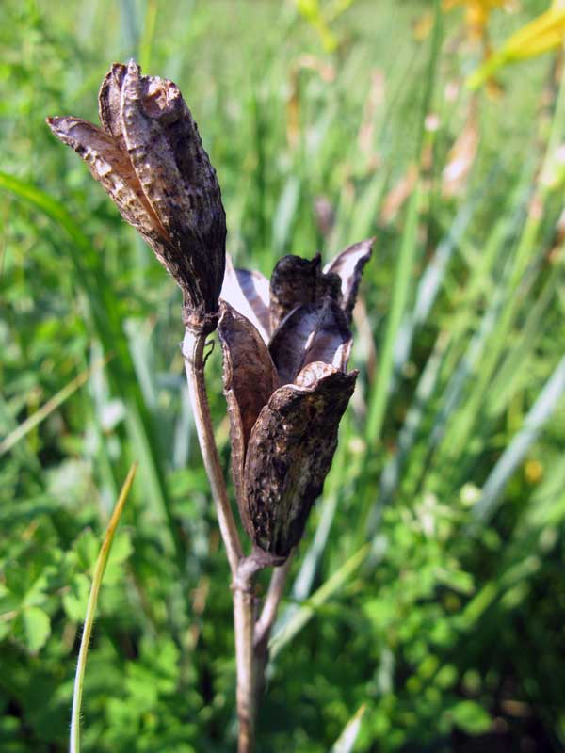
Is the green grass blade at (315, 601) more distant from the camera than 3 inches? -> yep
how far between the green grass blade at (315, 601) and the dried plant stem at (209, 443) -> They're about 2.9 inches apart.
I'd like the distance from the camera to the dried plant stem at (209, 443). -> 4.0 inches or so.
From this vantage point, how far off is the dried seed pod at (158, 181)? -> Depth: 3.5 inches.
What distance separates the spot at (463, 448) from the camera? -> I'd estimate 8.4 inches.
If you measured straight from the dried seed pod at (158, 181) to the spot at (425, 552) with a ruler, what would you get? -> They're about 4.6 inches apart.
